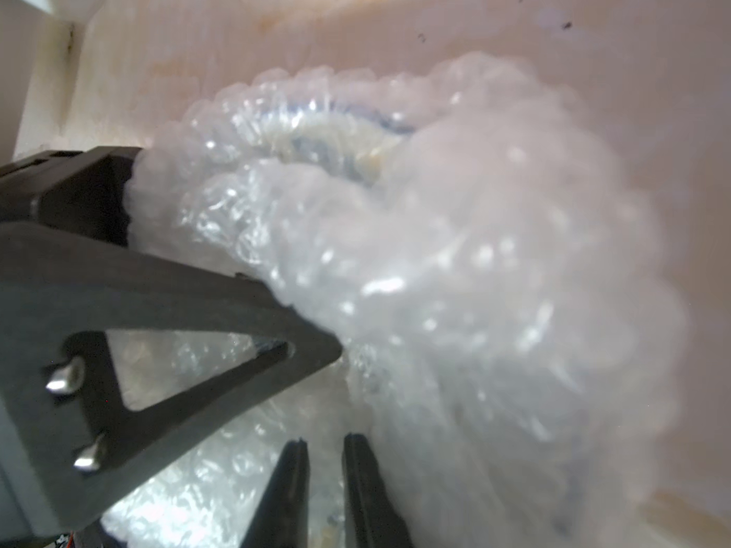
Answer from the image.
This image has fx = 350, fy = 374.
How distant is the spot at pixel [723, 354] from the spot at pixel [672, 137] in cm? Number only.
4.8
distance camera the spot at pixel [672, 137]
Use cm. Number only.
9.1
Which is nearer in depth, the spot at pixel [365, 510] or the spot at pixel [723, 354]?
spot at pixel [365, 510]
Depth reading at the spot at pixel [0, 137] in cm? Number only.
8.9
